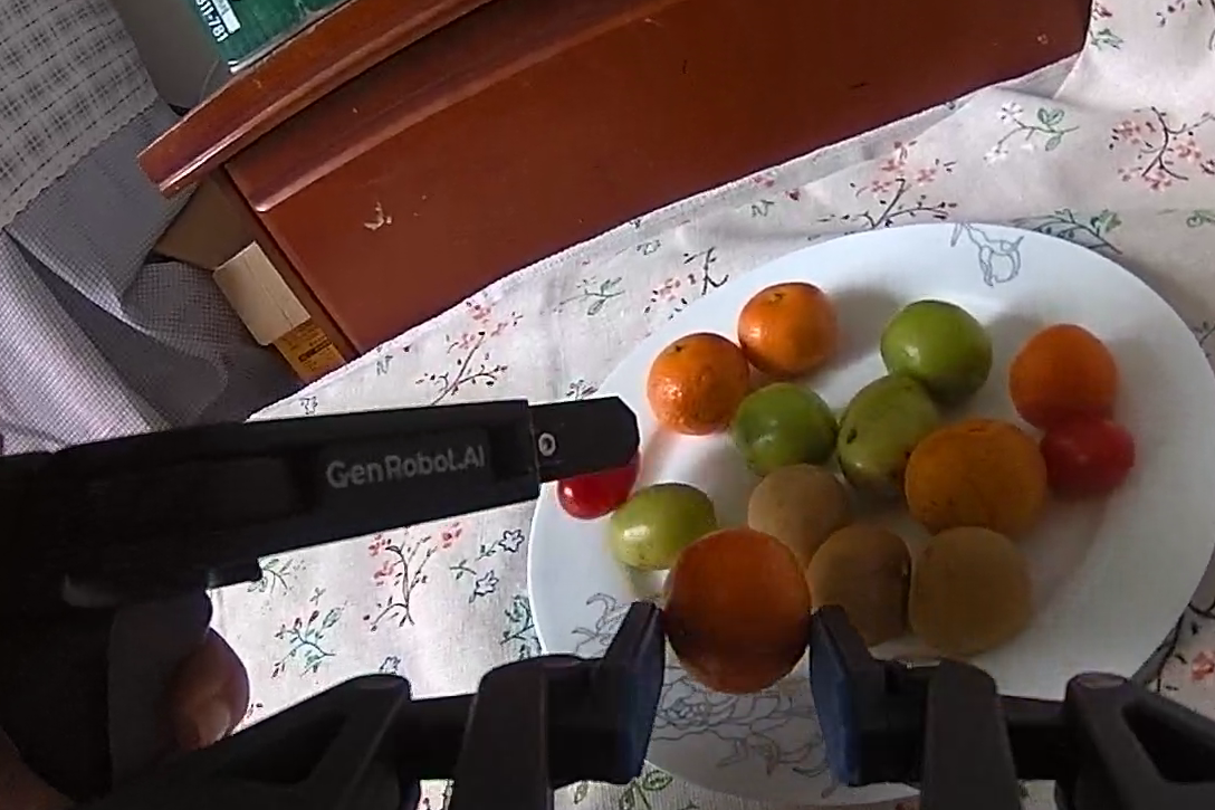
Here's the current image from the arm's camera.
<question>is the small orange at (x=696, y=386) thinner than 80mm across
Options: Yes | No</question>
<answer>Yes</answer>
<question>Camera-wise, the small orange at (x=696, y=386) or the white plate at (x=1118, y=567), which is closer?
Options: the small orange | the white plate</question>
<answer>the white plate</answer>
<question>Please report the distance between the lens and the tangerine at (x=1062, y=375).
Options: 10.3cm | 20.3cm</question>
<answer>20.3cm</answer>
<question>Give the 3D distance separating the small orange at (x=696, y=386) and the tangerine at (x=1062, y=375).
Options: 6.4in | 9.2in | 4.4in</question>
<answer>4.4in</answer>
